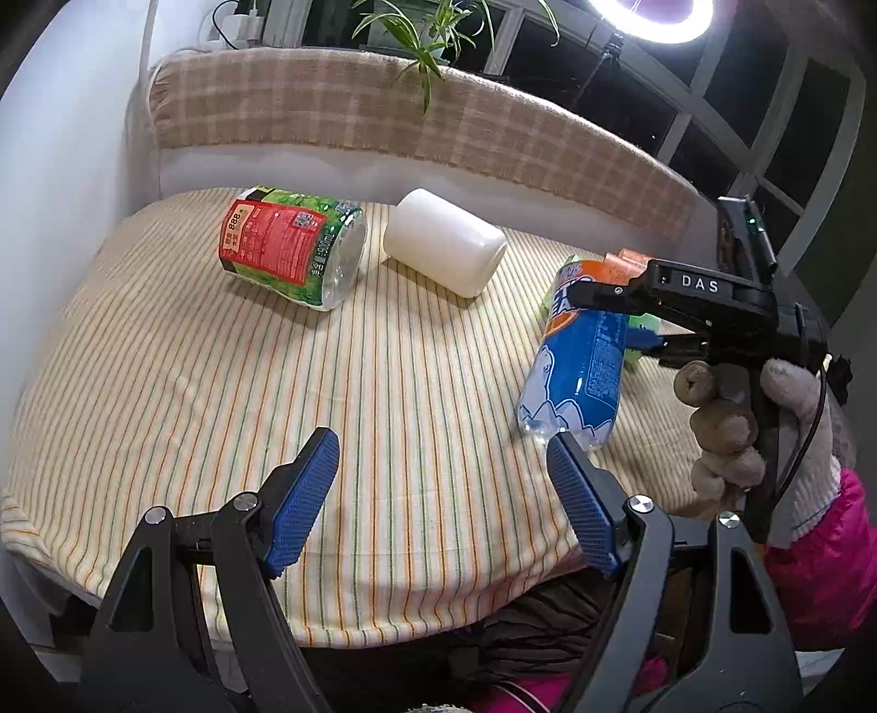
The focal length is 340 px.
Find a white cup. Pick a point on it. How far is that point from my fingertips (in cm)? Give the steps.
Where the fingertips would meet: pixel (439, 435), depth ≈ 13.1 cm
White cup: pixel (431, 233), depth ≈ 26.6 cm
Ahead = object depth − fingertip depth = 26.6 − 13.1 = 13.5 cm
Right of the fingertips ≈ -0.7 cm
Down from the fingertips ≈ -12.8 cm
Distance = √(ahead² + right² + down²) = √(13.5² + (-0.7)² + (-12.8)²) = 18.6 cm
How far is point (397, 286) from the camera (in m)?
0.290
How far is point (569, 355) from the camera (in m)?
0.183
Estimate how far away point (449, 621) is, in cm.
14.3
